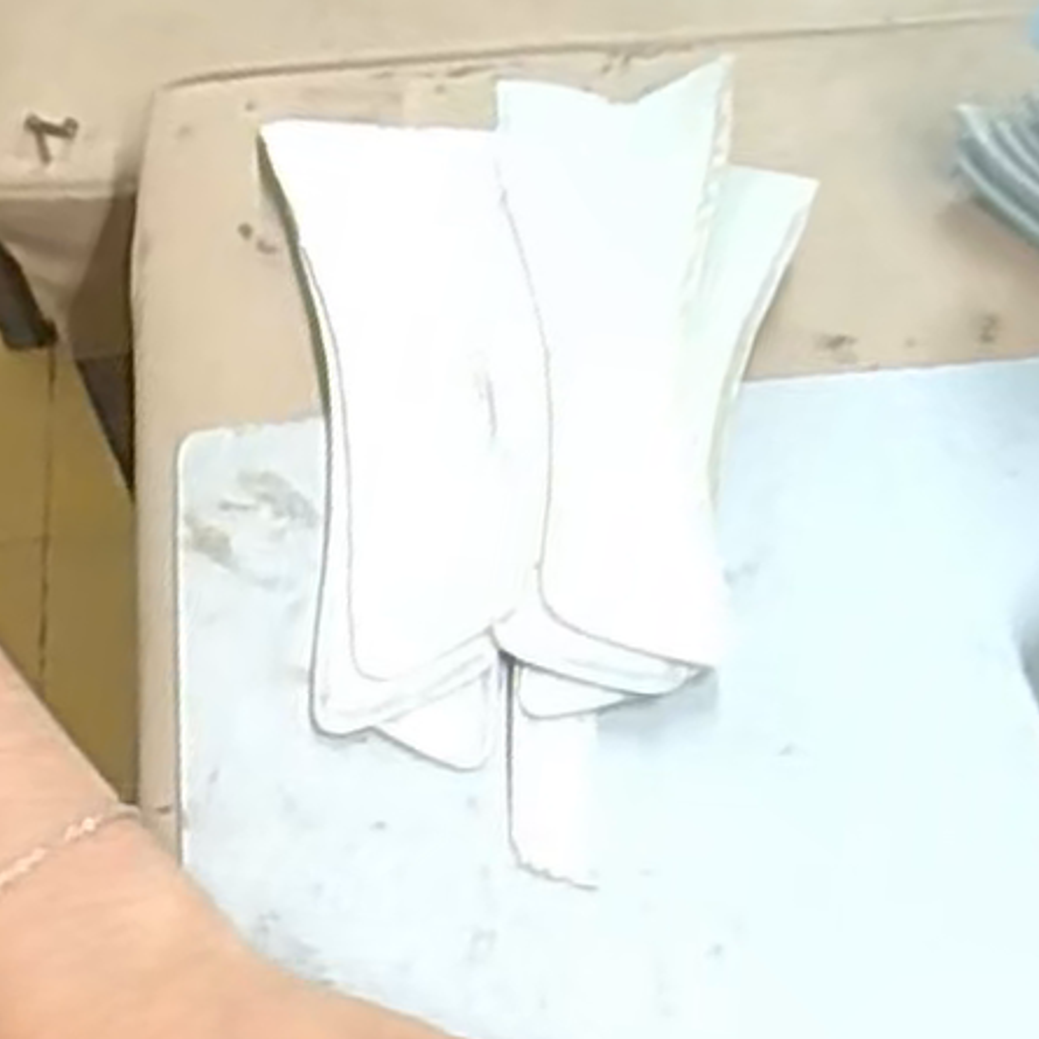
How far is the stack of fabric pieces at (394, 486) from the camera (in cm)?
39.1
